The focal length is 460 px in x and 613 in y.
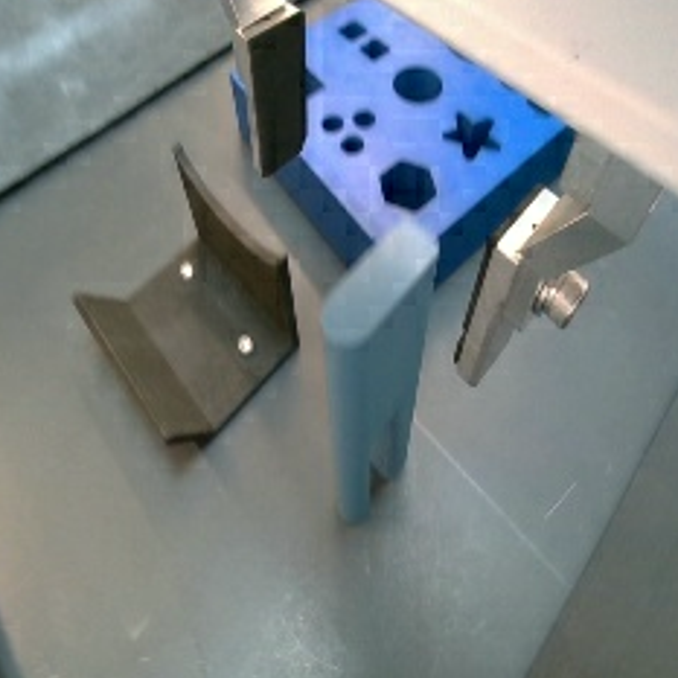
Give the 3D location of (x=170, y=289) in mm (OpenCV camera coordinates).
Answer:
(-132, -29, 356)

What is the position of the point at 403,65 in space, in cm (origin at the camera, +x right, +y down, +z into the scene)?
(5.7, -18.3, 40.2)

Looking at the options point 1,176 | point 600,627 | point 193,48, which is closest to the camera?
point 600,627

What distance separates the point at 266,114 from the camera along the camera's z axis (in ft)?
0.495

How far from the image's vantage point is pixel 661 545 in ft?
0.791

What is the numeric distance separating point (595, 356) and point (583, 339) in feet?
0.041

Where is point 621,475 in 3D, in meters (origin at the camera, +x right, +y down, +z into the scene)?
(0.180, 0.066, 0.289)

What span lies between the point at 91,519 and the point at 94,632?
0.171 ft

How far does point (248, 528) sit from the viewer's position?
0.283m

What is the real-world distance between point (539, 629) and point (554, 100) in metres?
0.250

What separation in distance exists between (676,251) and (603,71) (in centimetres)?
38.6

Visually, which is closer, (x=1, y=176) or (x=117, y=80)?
(x=1, y=176)

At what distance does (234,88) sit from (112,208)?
13.7 centimetres

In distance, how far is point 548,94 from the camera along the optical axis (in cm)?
6.9

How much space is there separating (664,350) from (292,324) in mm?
269

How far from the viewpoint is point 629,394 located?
313 mm

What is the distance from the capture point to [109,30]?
0.451 meters

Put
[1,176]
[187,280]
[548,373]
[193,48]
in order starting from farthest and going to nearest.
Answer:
[193,48] > [1,176] > [187,280] > [548,373]

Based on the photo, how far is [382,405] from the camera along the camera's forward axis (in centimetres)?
20.6

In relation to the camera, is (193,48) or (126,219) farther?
(193,48)

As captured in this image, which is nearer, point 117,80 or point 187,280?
point 187,280

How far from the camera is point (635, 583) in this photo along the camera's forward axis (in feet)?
0.775

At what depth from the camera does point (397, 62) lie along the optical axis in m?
0.405
